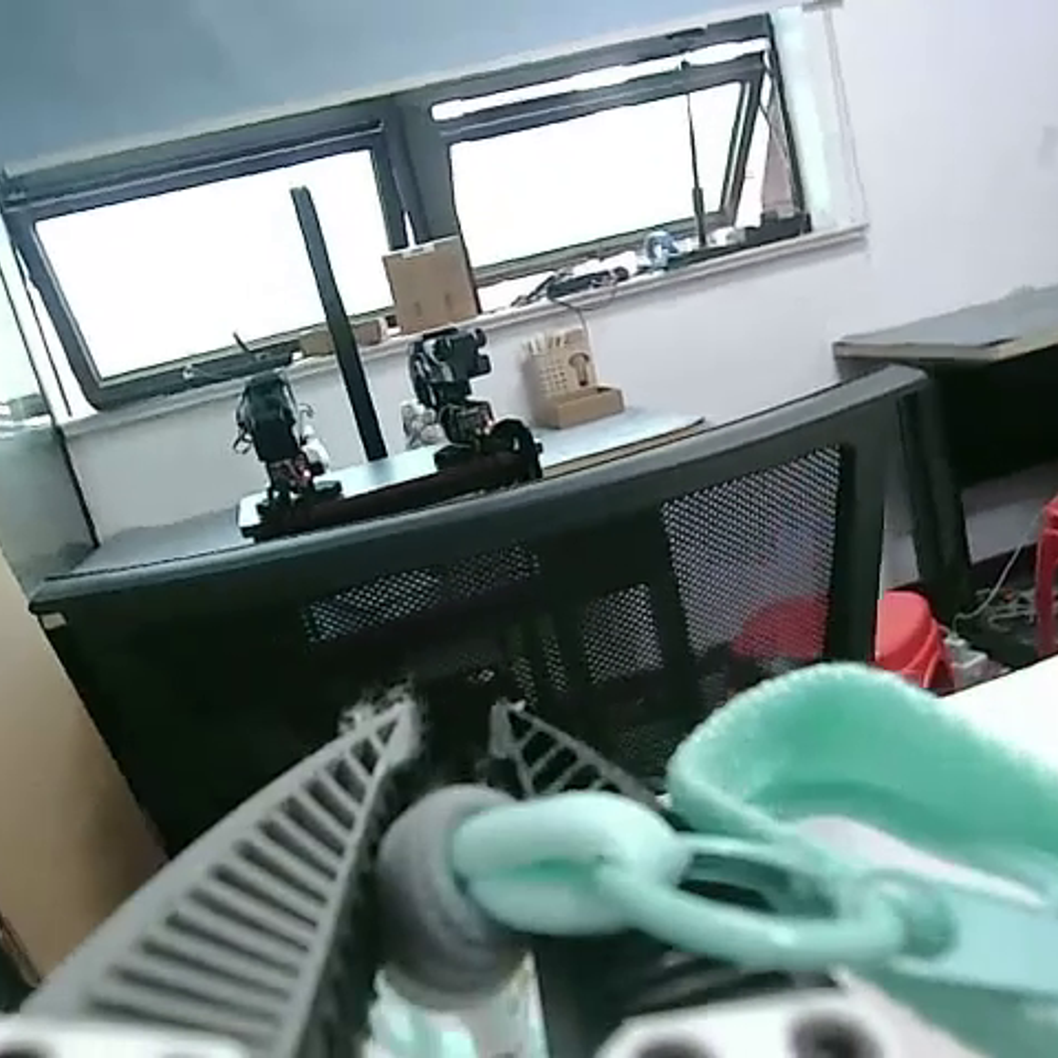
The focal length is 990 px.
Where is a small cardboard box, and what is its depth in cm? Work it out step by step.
Location: (430, 276)
Edge pixels: (393, 295), (470, 276)
Apparent span = sqrt((470 - 393)**2 + (295 - 276)**2) = 79 px
Physical span ~ 17.5 cm
Depth = focal length * physical span / apparent span = 990 * 17.5 / 79 = 219.3 cm
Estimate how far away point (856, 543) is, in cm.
56.5
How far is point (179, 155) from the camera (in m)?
2.107
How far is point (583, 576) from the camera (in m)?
0.509
